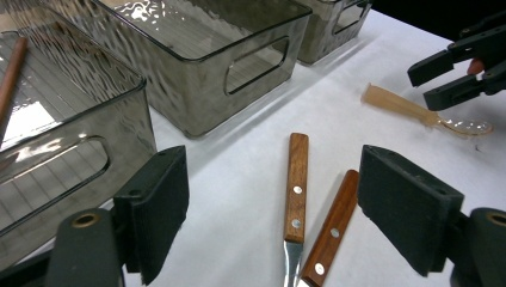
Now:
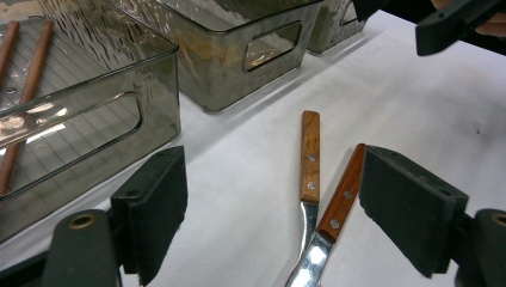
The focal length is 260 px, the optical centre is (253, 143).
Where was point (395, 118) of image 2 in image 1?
[389, 137]
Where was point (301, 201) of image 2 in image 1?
[284, 241]
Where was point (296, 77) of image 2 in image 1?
[285, 92]
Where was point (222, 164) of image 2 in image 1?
[202, 198]
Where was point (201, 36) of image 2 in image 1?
[175, 63]
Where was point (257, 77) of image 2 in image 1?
[242, 97]
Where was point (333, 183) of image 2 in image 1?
[320, 216]
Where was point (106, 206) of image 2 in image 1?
hidden
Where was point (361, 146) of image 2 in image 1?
[351, 173]
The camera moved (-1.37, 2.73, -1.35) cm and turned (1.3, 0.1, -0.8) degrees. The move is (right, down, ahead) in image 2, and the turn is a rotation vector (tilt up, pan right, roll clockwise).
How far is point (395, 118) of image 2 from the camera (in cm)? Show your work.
Same point in image 1: (389, 137)
Lens distortion: small
Corrected for the turn = (389, 137) rotated by (-1.3, -0.1, 0.8) degrees = (388, 145)
Disparity in y = 145 - 118 = 27 px
Pixels from centre = 145 - 143 = 2 px
Depth = (focal length * move down - pixels from centre * move ahead) / disparity = (260 * 2.73 - 2 * (-1.35)) / 27 = (709.8 - (-2.7)) / 27 = 712.5 / 27 = 26.4 cm
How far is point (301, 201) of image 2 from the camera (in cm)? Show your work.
Same point in image 1: (284, 241)
Lens distortion: small
Corrected for the turn = (284, 241) rotated by (-1.3, -0.1, 0.8) degrees = (282, 248)
Disparity in y = 248 - 201 = 47 px
Pixels from centre = 248 - 143 = 105 px
Depth = (focal length * move down - pixels from centre * move ahead) / disparity = (260 * 2.73 - 105 * (-1.35)) / 47 = (709.8 - (-141.75)) / 47 = 851.55 / 47 = 18.1 cm
